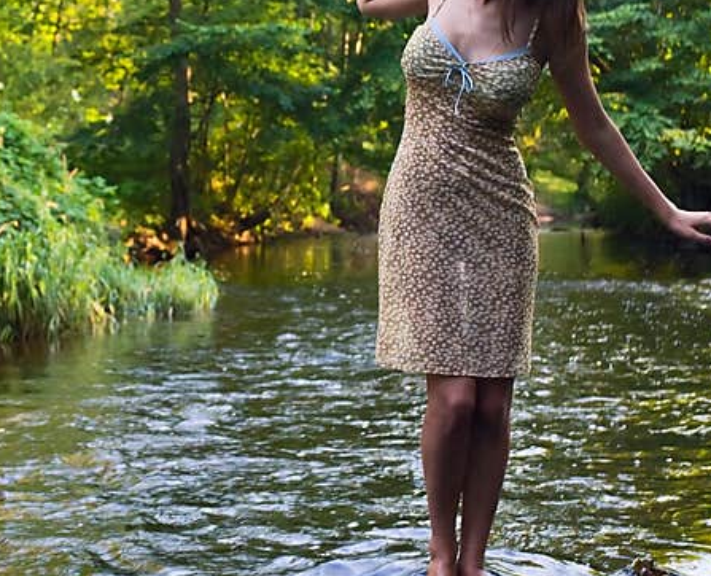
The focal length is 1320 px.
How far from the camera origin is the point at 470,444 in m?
3.77

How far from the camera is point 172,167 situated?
23.9m

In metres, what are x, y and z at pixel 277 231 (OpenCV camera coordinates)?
(-1.91, -1.38, 32.06)

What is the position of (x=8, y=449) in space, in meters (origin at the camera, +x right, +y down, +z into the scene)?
(-1.61, 0.75, 6.03)

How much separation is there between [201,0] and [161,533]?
69.4 ft

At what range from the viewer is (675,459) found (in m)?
6.00

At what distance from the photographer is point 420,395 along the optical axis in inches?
311

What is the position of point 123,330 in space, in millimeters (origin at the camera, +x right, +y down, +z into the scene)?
(-2091, 380, 11742)

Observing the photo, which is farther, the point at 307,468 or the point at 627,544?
the point at 307,468

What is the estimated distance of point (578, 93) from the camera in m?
3.80

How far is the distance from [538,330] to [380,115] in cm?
1395

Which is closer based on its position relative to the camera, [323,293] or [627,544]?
[627,544]

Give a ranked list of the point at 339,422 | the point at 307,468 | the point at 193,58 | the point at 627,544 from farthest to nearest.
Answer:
the point at 193,58
the point at 339,422
the point at 307,468
the point at 627,544

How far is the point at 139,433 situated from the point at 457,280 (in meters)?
3.22

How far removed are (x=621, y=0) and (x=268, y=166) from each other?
8701 millimetres

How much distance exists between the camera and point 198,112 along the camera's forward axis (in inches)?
998

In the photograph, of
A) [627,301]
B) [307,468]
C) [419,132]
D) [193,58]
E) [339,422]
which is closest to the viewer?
[419,132]

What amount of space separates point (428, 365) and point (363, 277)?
15.0 meters

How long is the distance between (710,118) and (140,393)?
63.7 feet

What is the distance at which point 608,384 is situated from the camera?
8366 millimetres

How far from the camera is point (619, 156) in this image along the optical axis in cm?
393

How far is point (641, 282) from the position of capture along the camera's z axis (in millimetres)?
17406

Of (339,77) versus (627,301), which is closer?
(627,301)
